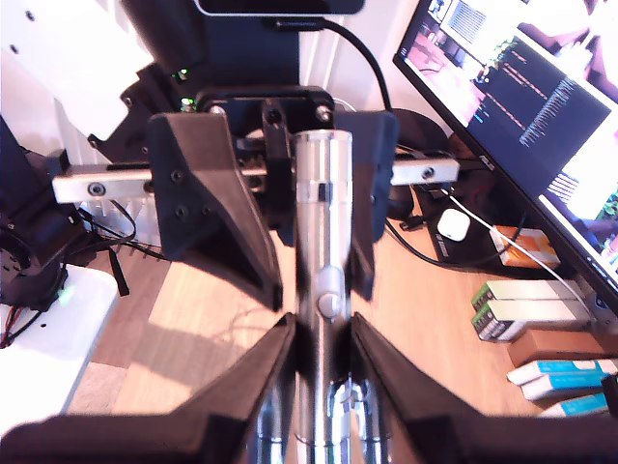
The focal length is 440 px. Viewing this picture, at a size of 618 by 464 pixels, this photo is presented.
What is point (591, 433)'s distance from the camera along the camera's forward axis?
0.178ft

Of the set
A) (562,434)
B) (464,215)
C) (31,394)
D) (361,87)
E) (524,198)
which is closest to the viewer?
(562,434)

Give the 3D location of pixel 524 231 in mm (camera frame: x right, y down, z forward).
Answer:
(348, -1, 731)

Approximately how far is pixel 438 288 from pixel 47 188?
0.517 metres

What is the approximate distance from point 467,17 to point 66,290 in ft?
2.329

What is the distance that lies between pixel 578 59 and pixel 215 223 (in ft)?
1.872

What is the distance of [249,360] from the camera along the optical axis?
10.0 cm

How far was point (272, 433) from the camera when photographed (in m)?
0.095

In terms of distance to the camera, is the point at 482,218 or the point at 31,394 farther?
the point at 482,218

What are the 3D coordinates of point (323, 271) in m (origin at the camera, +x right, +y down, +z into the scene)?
(0.002, 0.010, 0.116)

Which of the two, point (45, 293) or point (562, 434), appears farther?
point (45, 293)

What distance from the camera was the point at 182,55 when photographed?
21.8cm

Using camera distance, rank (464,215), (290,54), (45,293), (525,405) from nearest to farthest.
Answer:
1. (290,54)
2. (45,293)
3. (525,405)
4. (464,215)

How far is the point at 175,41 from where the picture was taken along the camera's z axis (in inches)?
8.44

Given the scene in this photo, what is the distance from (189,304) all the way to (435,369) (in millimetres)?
321

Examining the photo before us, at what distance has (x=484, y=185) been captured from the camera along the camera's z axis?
2.726 ft

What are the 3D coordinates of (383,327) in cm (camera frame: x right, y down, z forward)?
(9.2, 12.7, 58.8)

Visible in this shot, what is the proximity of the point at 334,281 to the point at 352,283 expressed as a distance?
0.014 m

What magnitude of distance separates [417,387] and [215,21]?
178mm

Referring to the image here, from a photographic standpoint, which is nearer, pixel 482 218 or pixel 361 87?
pixel 482 218

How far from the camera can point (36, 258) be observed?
1.345ft

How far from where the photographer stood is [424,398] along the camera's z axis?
3.29 inches

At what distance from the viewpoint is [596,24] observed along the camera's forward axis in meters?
0.529
